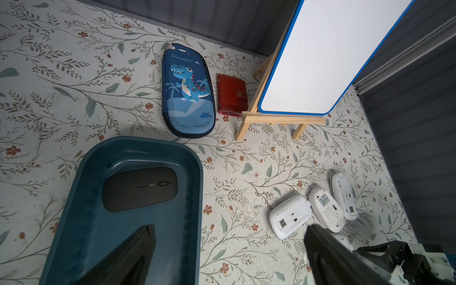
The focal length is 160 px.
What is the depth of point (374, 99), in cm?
68.5
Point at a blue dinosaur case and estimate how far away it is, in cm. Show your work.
Location: (187, 98)
Endpoints: (162, 90), (212, 90)
Size in the image = 212 − 162 = 50 px
Real size ≈ 10.6 cm
Depth = focal length × real size / size in the image = 160 × 10.6 / 50 = 33.9 cm
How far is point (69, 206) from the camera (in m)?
0.19
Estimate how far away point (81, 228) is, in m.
0.22
